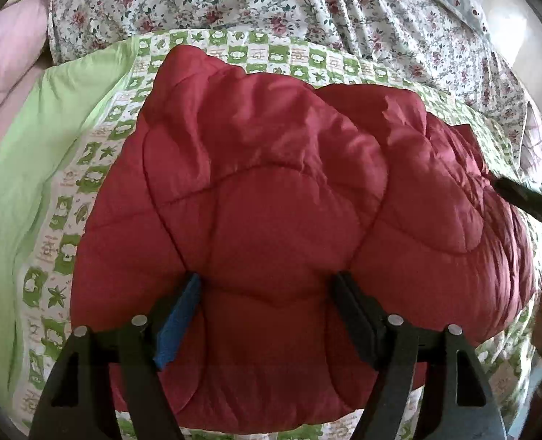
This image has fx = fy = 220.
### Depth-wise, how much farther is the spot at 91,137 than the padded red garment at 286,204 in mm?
118

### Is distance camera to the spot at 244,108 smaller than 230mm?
Yes.

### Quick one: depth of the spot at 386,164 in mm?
146

